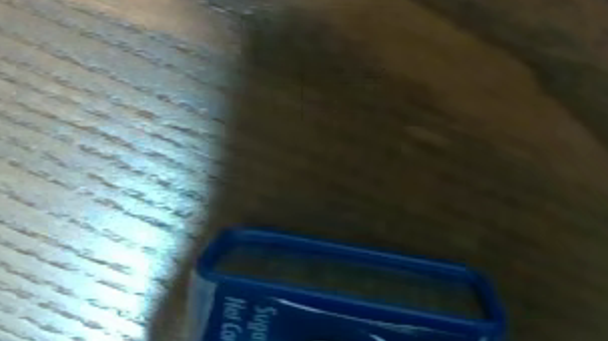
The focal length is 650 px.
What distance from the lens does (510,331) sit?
0.320 feet

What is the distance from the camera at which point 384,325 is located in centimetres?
7.6

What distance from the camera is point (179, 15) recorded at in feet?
0.306

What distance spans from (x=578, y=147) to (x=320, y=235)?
38 millimetres

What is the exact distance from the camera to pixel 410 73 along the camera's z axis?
9.1cm

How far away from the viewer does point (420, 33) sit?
0.295ft

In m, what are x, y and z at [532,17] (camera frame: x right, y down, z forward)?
(0.030, -0.020, 0.088)

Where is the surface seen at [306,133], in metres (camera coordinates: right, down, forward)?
(0.000, -0.005, 0.095)

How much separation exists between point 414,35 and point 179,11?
0.107ft

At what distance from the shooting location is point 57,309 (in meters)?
0.106

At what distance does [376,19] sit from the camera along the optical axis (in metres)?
0.090

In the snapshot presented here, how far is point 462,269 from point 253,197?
32 mm

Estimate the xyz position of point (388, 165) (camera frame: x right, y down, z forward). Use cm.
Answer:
(1.2, -0.1, 9.4)

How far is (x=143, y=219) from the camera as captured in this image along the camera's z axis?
101 millimetres

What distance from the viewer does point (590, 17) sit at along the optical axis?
0.285 ft

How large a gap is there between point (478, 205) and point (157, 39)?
0.052 m
